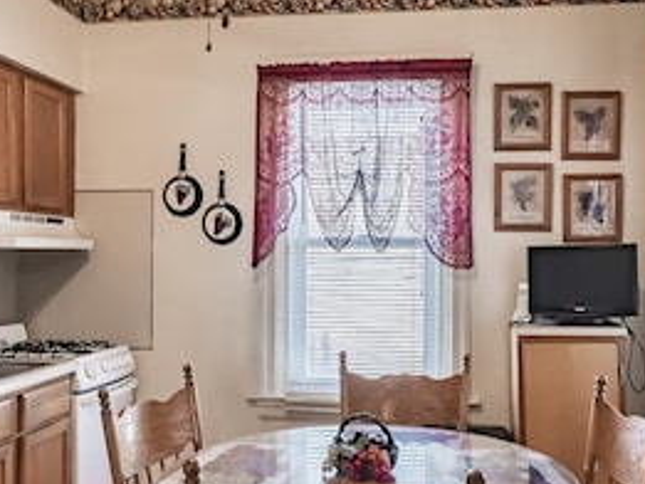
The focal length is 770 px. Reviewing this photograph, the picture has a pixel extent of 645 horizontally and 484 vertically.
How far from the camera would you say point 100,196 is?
395 centimetres

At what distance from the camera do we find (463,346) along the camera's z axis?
3.56m

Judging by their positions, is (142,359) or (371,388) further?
(142,359)

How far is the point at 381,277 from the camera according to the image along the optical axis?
3.66 meters

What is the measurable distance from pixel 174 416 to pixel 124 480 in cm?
37

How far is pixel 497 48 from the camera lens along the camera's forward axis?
11.7 ft

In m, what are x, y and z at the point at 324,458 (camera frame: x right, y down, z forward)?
(0.01, 0.60, 2.16)

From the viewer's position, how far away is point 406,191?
3.60m

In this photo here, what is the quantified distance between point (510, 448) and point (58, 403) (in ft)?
5.93

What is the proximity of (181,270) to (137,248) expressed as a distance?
0.84ft

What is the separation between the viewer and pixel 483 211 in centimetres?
357

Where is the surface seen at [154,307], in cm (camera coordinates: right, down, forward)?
(-83, 32, 387)

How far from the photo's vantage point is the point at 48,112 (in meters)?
3.75

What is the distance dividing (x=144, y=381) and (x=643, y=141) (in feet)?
8.66

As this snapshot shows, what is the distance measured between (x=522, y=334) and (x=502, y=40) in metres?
1.40

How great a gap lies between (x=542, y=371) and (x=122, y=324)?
2.06 meters

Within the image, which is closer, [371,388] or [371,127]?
[371,388]

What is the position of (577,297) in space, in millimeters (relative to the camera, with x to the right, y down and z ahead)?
(1076, 234, 3214)

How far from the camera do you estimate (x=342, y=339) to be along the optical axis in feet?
12.1

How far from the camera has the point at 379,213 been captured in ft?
11.8

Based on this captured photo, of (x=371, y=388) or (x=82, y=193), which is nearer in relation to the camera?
(x=371, y=388)
